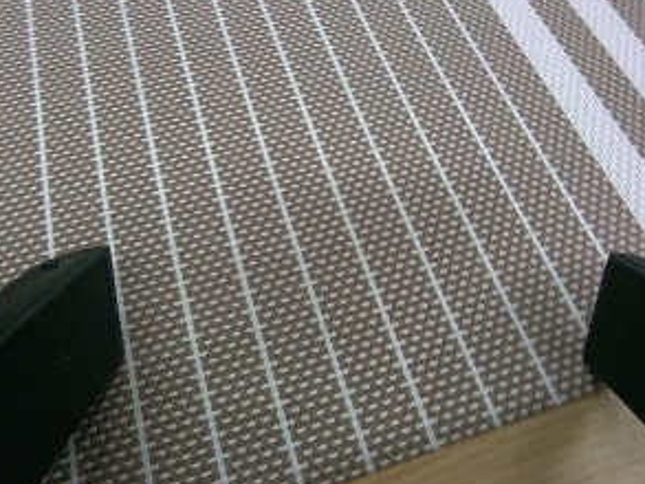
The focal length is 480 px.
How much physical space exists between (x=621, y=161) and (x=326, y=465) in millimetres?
99

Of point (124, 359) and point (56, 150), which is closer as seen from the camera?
point (124, 359)

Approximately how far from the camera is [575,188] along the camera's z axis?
0.376 feet

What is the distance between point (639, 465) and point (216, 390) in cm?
8.0

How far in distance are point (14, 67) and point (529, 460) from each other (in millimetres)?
154

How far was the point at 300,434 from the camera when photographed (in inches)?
3.49

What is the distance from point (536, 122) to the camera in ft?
0.403

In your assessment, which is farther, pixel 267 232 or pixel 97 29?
pixel 97 29

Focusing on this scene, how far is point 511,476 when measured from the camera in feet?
0.285

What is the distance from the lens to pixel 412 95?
12.5cm

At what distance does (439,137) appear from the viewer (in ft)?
0.393

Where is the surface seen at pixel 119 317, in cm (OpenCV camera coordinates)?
(-4.2, 1.6, 9.7)

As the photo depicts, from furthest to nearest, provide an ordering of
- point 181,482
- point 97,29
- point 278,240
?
point 97,29 → point 278,240 → point 181,482

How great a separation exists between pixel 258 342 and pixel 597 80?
113 millimetres

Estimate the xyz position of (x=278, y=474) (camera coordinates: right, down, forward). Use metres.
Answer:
(-0.008, 0.042, 0.085)

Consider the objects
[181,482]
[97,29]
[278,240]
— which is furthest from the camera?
[97,29]

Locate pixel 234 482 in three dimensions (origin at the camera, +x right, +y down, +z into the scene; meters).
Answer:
(-0.016, 0.043, 0.085)

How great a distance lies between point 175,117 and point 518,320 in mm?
93

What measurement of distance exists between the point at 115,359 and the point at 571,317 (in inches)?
3.65

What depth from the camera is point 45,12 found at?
13.5 cm

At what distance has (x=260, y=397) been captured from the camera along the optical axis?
0.091 meters

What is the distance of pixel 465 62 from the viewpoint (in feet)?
0.430
